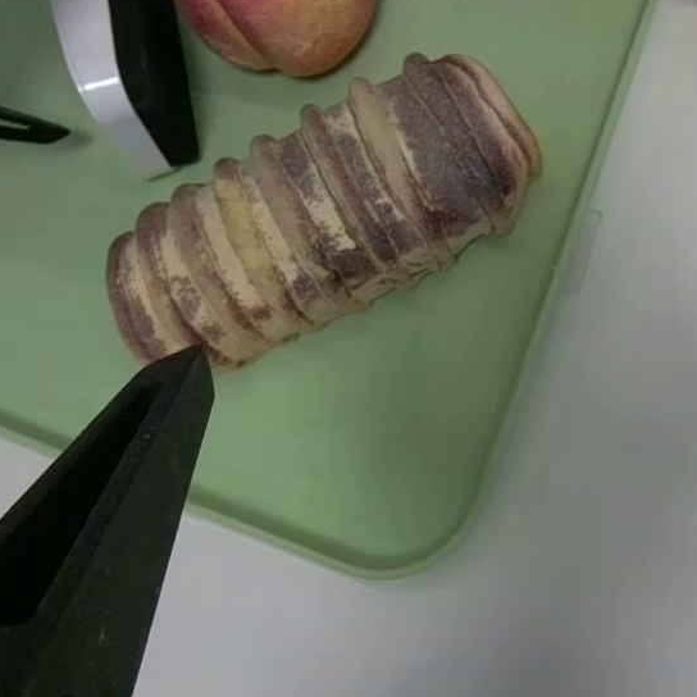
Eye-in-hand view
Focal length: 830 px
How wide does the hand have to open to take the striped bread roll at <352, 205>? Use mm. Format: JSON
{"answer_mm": 62}

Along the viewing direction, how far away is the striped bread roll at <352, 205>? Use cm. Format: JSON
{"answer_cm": 25.8}

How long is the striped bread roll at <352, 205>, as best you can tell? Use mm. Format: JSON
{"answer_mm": 148}

